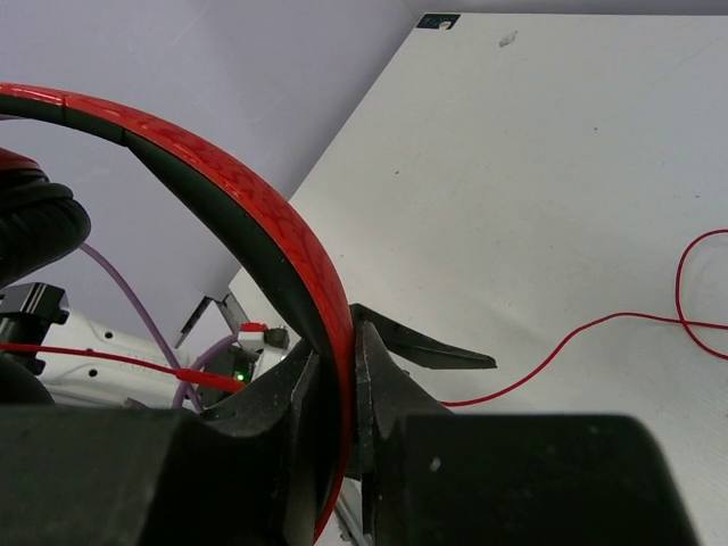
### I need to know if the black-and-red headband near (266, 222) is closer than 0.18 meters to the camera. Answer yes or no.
Yes.

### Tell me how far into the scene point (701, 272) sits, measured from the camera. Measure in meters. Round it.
0.41 meters.

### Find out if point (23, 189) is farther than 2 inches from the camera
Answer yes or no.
Yes.

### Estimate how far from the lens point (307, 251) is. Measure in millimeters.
112 millimeters.

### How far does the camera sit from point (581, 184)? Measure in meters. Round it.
0.53 meters.

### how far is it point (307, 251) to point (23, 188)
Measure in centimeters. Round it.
8 centimeters.

